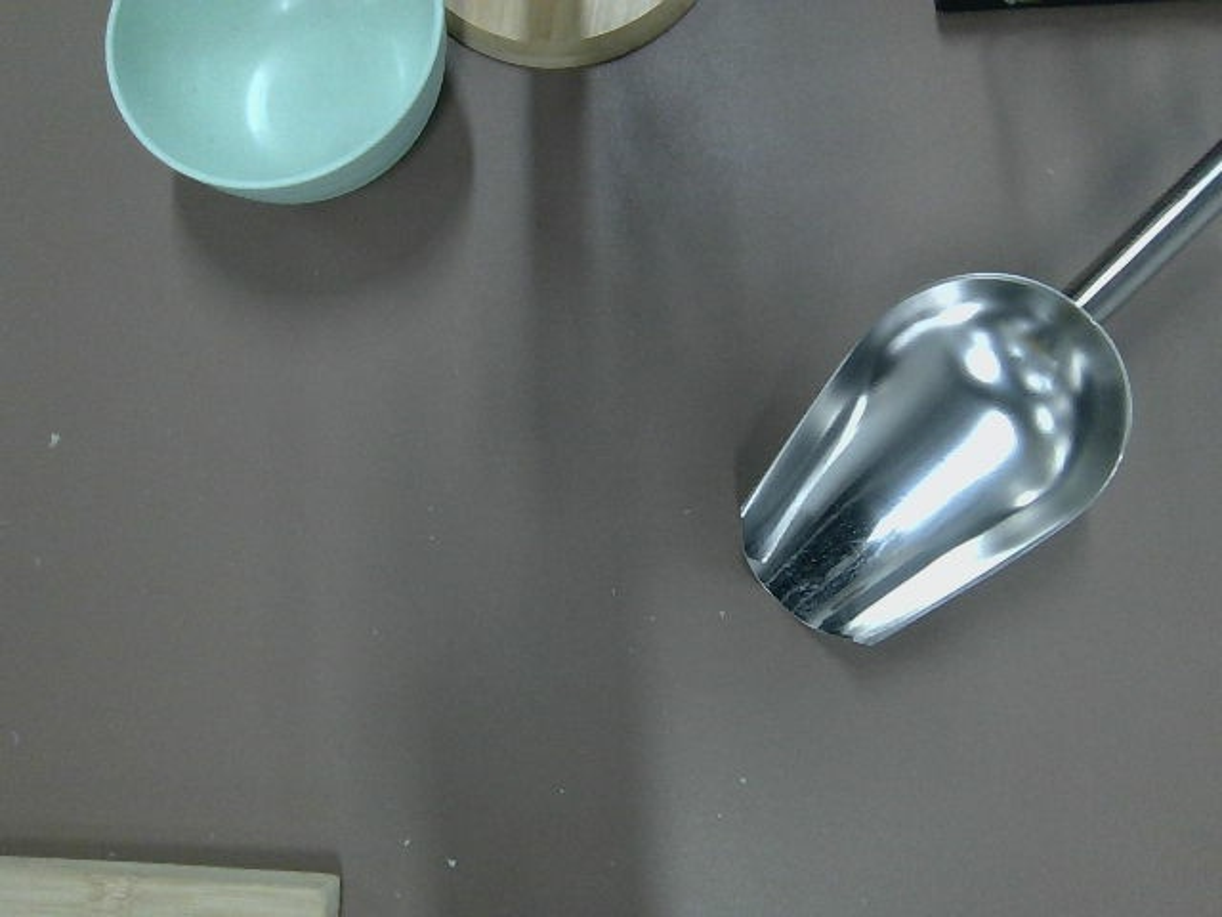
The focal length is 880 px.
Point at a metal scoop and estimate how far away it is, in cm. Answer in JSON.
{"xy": [944, 459], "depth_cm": 32.8}
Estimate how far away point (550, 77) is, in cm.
38.8
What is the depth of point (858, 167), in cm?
37.0
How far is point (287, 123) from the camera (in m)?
0.390
